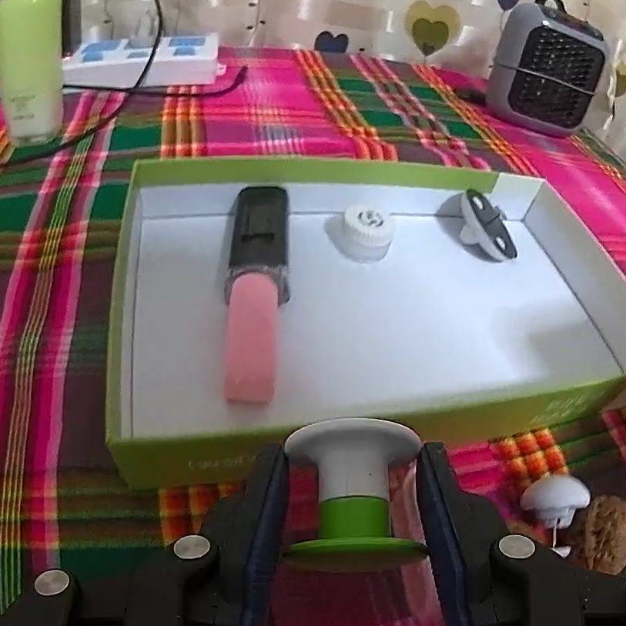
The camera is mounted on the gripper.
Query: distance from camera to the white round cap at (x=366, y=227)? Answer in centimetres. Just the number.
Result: 22.1
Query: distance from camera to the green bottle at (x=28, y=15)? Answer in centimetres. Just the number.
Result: 18.7
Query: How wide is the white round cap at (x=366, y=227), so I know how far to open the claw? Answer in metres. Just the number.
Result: 0.025
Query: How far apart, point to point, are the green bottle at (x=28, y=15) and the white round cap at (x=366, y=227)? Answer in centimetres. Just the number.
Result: 25.0
